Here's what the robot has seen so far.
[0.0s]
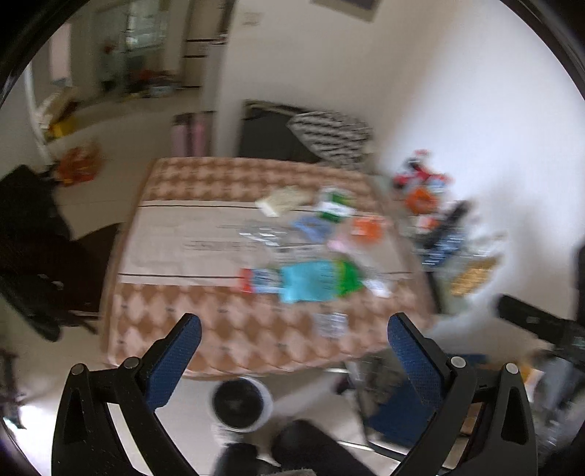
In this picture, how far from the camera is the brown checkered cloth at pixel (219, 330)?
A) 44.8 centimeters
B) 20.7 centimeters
A)
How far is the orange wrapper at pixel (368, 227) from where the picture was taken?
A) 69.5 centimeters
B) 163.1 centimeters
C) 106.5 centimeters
A)
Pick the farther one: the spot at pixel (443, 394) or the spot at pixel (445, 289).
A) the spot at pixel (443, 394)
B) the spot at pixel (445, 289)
B)
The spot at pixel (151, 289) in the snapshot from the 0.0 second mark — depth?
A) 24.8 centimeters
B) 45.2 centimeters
B)
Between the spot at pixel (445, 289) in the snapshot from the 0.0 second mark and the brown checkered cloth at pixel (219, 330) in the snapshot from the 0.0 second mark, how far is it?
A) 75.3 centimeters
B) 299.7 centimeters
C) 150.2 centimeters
A)
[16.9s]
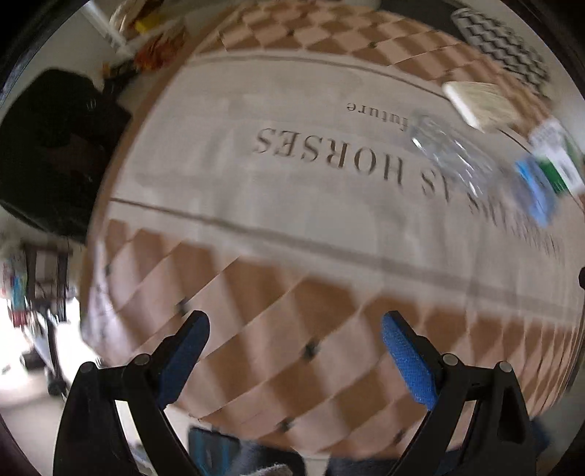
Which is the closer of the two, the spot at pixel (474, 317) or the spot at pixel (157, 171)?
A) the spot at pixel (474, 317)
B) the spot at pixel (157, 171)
A)
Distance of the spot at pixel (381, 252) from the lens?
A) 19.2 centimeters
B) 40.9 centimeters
A)
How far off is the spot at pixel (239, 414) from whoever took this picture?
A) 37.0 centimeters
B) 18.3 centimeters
B)
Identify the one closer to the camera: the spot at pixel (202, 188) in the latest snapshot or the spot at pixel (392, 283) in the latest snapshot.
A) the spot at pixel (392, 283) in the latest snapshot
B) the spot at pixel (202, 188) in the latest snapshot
A)
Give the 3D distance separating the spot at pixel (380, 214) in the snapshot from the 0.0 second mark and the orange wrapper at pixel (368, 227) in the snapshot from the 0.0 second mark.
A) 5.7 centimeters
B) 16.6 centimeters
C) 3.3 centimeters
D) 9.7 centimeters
B)
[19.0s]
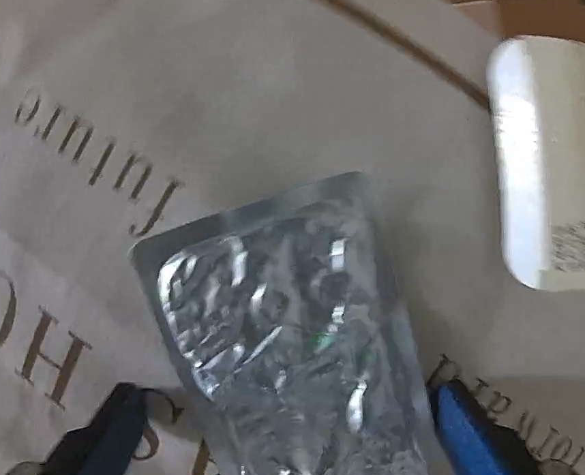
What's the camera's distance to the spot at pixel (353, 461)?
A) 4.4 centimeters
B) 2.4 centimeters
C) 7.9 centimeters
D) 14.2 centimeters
D)
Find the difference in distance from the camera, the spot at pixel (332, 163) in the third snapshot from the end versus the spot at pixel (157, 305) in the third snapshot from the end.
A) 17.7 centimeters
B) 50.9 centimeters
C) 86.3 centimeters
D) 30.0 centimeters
C)
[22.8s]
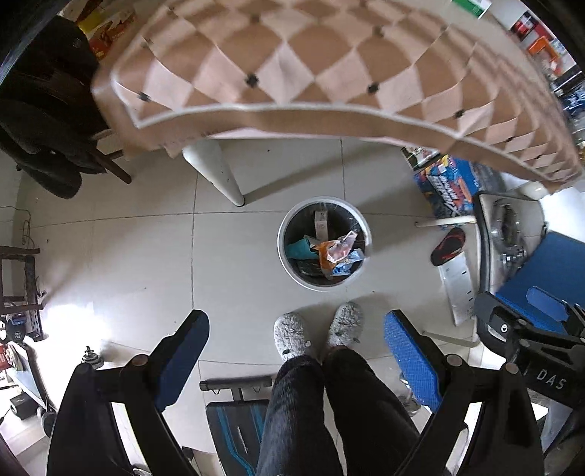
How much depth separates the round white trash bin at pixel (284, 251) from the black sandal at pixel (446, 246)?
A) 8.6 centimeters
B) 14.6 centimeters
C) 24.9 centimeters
C)
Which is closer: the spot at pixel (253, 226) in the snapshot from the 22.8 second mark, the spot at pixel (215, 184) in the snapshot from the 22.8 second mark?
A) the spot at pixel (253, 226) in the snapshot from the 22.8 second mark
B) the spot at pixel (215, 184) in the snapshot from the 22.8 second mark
B)
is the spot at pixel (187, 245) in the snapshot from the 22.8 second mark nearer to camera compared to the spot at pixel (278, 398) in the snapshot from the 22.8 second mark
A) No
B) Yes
A)
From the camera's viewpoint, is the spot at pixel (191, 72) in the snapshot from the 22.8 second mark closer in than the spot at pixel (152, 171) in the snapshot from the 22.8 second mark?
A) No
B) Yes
B)
